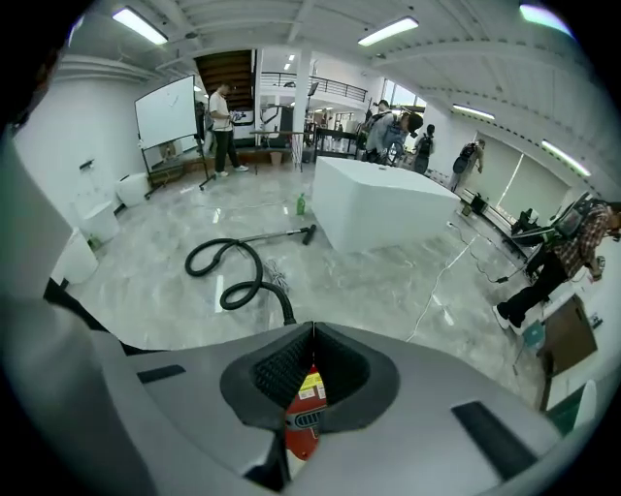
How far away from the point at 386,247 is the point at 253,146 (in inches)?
155.36

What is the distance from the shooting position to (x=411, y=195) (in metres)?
0.905

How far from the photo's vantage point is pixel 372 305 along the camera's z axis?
85.5cm

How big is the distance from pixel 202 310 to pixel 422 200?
1.718 metres

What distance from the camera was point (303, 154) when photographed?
321.7 cm

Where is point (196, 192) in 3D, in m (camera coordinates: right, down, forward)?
(-1.741, -0.858, 1.755)

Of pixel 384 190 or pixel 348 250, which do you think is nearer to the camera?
pixel 384 190

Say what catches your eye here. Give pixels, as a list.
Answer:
- yellow label (308,385)
- vacuum cleaner (303,418)

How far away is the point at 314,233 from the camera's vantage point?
131.3 centimetres

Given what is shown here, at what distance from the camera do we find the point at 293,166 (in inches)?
117.54

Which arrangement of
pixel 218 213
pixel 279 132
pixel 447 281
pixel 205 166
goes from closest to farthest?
pixel 447 281 < pixel 218 213 < pixel 205 166 < pixel 279 132

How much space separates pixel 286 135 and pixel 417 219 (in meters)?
3.604

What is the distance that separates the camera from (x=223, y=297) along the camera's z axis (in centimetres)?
73.1

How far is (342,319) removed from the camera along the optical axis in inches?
30.74

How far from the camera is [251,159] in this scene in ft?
9.412

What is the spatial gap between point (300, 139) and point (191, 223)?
2.995 meters

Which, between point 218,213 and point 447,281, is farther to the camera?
point 218,213

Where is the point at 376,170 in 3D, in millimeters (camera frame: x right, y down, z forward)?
(570, -719, 1161)
